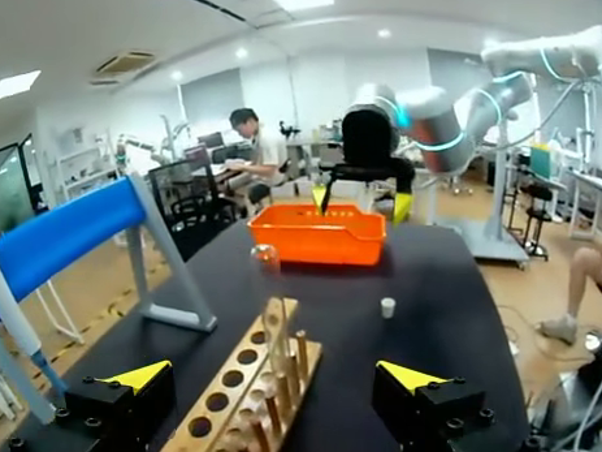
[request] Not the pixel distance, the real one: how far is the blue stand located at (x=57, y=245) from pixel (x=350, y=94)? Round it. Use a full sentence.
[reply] The distance from the blue stand located at (x=57, y=245) to pixel (x=350, y=94) is 523 centimeters.
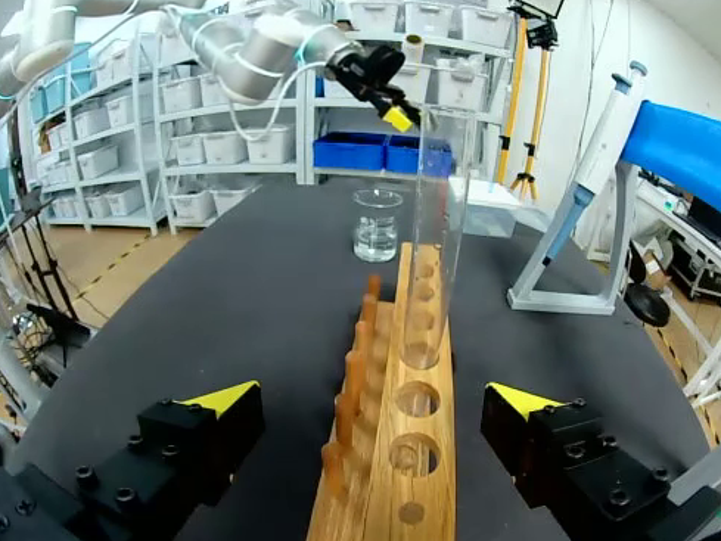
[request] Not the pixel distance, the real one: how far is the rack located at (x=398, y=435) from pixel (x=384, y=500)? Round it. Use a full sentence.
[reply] The distance from the rack located at (x=398, y=435) to pixel (x=384, y=500) is 3 centimeters.
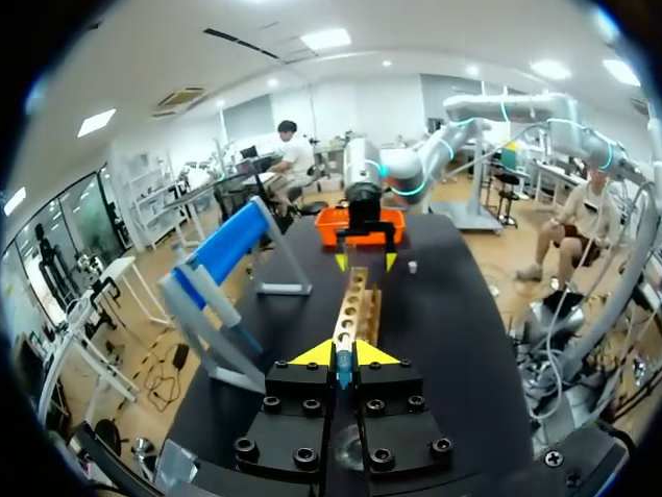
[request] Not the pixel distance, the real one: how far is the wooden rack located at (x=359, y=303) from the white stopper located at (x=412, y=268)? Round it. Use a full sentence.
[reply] The distance from the wooden rack located at (x=359, y=303) to the white stopper located at (x=412, y=268) is 25 centimeters.
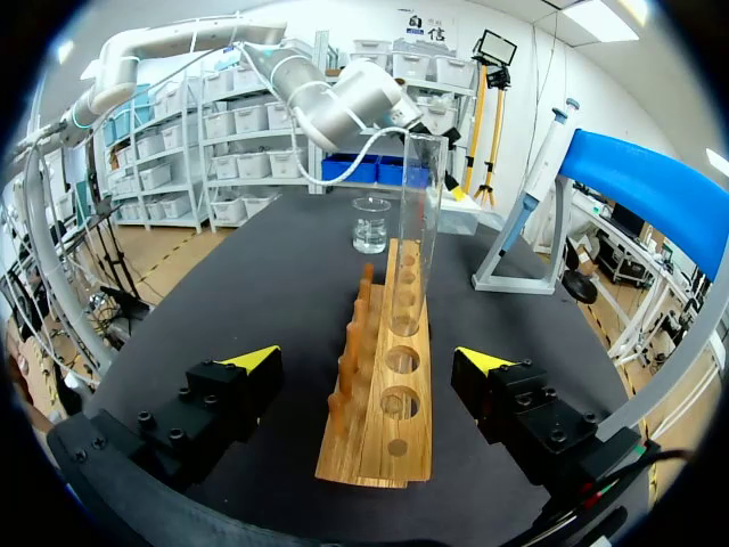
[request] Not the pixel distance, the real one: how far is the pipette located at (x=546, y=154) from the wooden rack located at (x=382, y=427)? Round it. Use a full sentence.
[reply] The distance from the pipette located at (x=546, y=154) to the wooden rack located at (x=382, y=427) is 30 centimeters.
